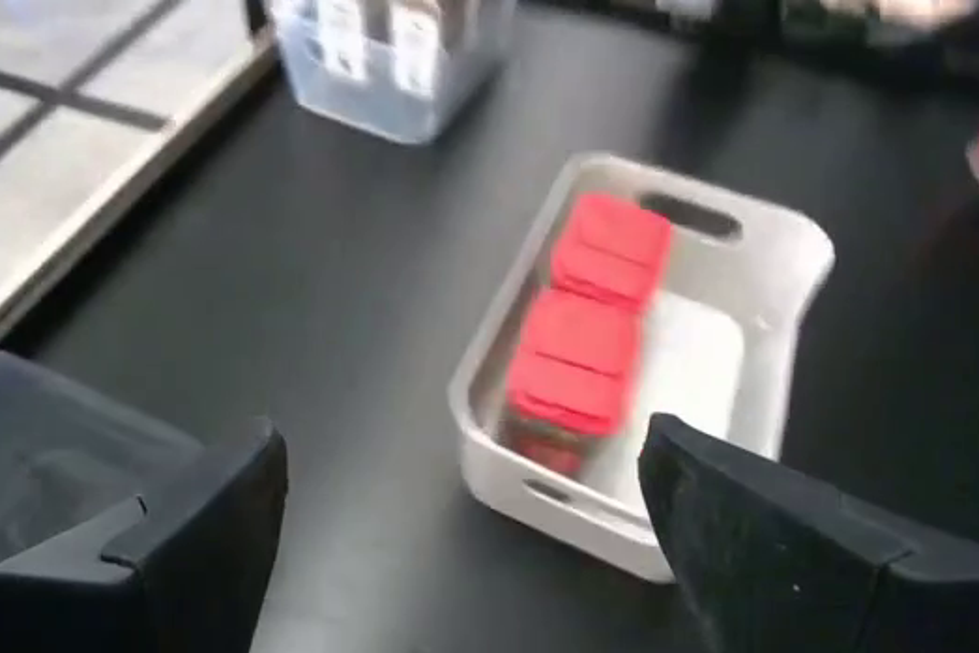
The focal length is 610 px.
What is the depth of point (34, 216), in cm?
150.4
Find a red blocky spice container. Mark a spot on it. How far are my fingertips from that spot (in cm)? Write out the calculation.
Where the fingertips would meet: at (462, 448), depth ≈ 11.0 cm
Red blocky spice container: at (614, 244), depth ≈ 29.6 cm
Forward = object depth − fingertip depth = 29.6 − 11.0 = 18.6 cm
Right of the fingertips ≈ 9.2 cm
Down from the fingertips ≈ -6.7 cm
Straight-line distance = √(forward² + right² + down²) = √(18.6² + 9.2² + (-6.7)²) = 21.8 cm
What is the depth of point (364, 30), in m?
0.44
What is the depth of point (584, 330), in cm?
26.7
